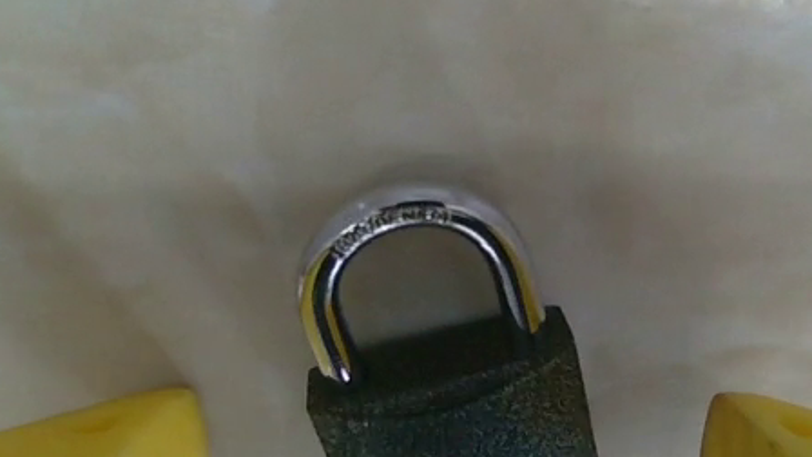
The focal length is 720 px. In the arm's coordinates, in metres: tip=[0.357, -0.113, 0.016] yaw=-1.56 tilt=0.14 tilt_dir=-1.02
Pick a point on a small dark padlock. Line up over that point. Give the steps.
Small dark padlock: pixel (452, 430)
Where the gripper would land: (452, 426)
Error right in the image ~ -0.001 m
Error up in the image ~ 0.009 m
Image right, in the arm's axes = (cos(yaw), sin(yaw)) = (cos(-1.56), sin(-1.56)) = (0.011, -1.000)
Image up, in the arm's axes = (-sin(yaw), cos(yaw)) = (1.000, 0.011)
Move = error right * image right + error up * image up = -0.001 * (0.011, -1.000) + 0.009 * (1.000, 0.011) = (0.009, 0.001) m
New position = tip + move = (0.357, -0.113) + (0.009, 0.001) = (0.366, -0.112) m
Length of the move = sqrt(0.009**2 + 0.001**2) = 0.009 m
Lined up before the move (within 0.02 m)? 0.009 < 0.02, so yes
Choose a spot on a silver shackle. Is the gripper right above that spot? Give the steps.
Silver shackle: pixel (392, 209)
Where the gripper would land: (452, 426)
Error right in the image ~ -0.007 m
Error up in the image ~ 0.035 m
Image right, in the arm's axes = (cos(yaw), sin(yaw)) = (cos(-1.56), sin(-1.56)) = (0.011, -1.000)
Image up, in the arm's axes = (-sin(yaw), cos(yaw)) = (1.000, 0.011)
Move = error right * image right + error up * image up = -0.007 * (0.011, -1.000) + 0.035 * (1.000, 0.011) = (0.035, 0.007) m
New position = tip + move = (0.357, -0.113) + (0.035, 0.007) = (0.392, -0.106) m
Length of the move = sqrt(0.035**2 + 0.007**2) = 0.036 m
Lined up (within 0.02 m)? 0.036 >= 0.02, so no
